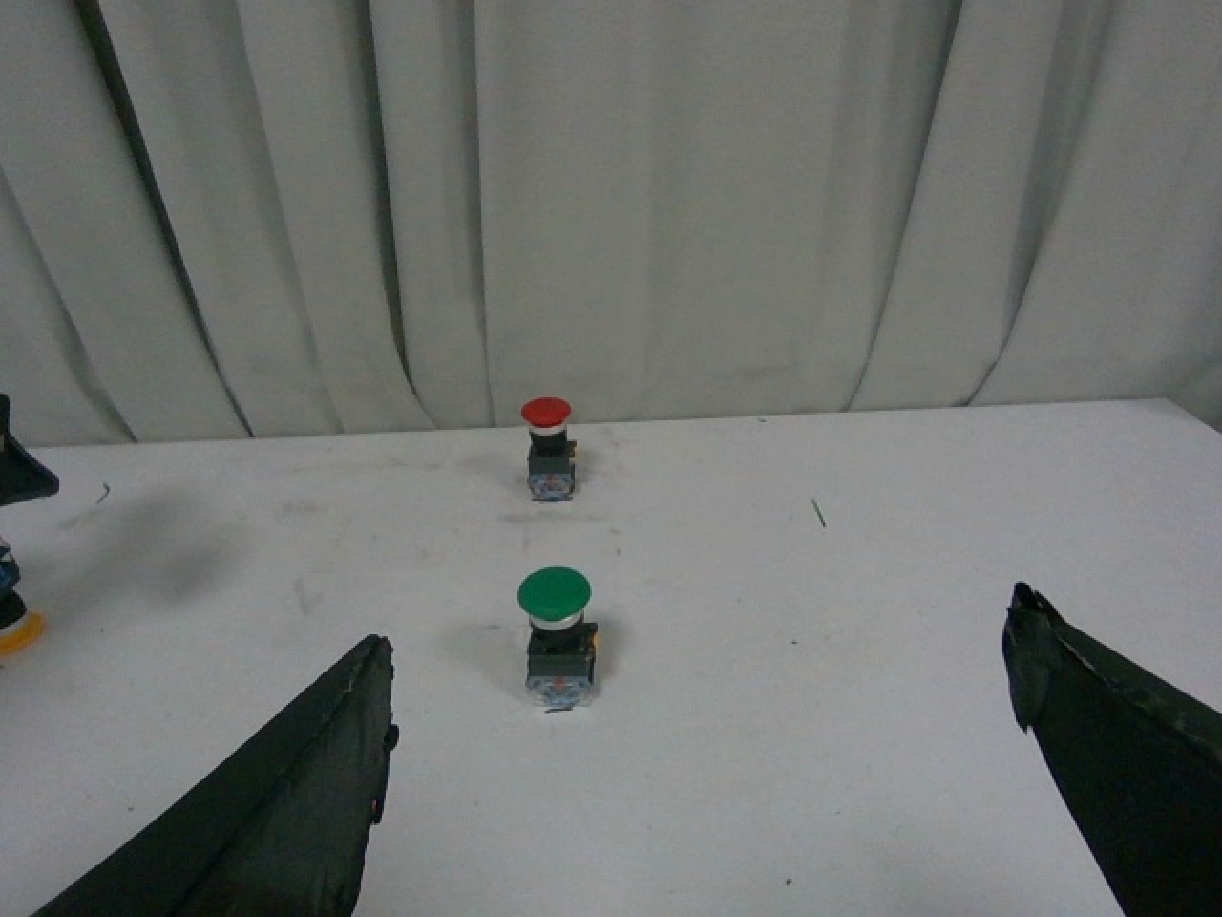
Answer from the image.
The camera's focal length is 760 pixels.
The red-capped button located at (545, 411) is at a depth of 23 in.
